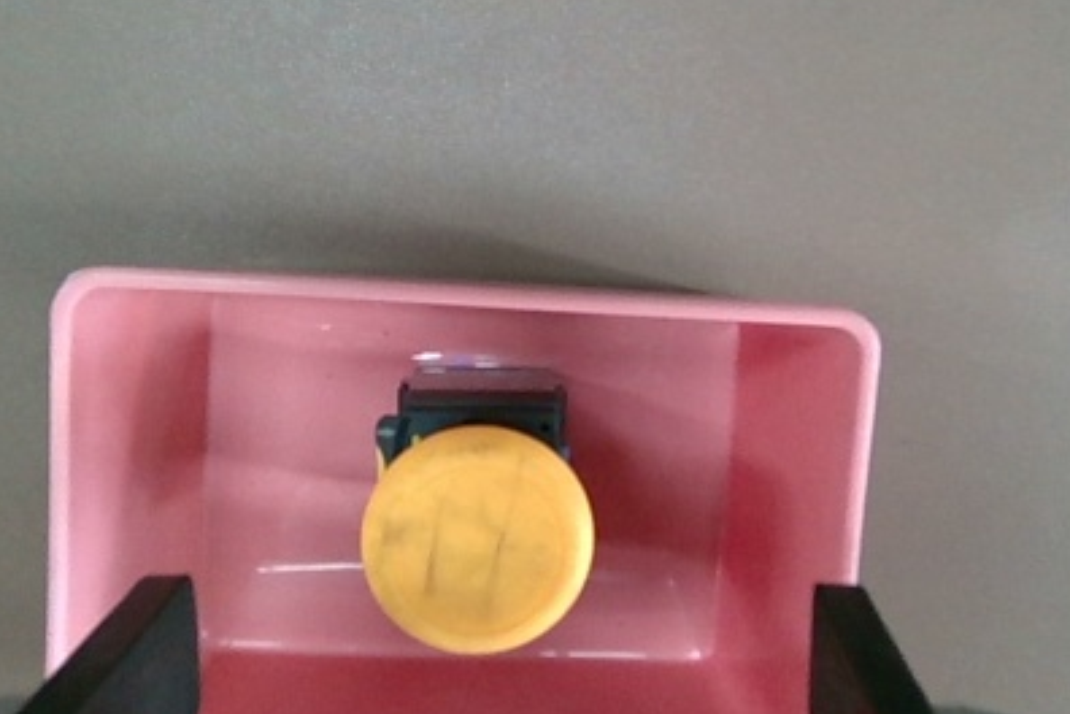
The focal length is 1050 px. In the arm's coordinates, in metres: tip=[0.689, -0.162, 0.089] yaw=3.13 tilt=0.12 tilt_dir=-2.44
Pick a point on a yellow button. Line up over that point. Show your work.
Yellow button: pixel (476, 536)
Going straight down, the gripper lands at: (511, 589)
Error right in the image ~ -0.006 m
Error up in the image ~ 0.009 m
Image right, in the arm's axes = (cos(yaw), sin(yaw)) = (cos(3.13), sin(3.13)) = (-1.000, 0.012)
Image up, in the arm's axes = (-sin(yaw), cos(yaw)) = (-0.012, -1.000)
Move = error right * image right + error up * image up = -0.006 * (-1.000, 0.012) + 0.009 * (-0.012, -1.000) = (0.006, -0.009) m
Target = tip + move = (0.689, -0.162) + (0.006, -0.009) = (0.695, -0.171) m
Length of the move = sqrt(0.006**2 + (-0.009)**2) = 0.011 m
Lined up before the move (within 0.02 m)? 0.011 < 0.02, so yes
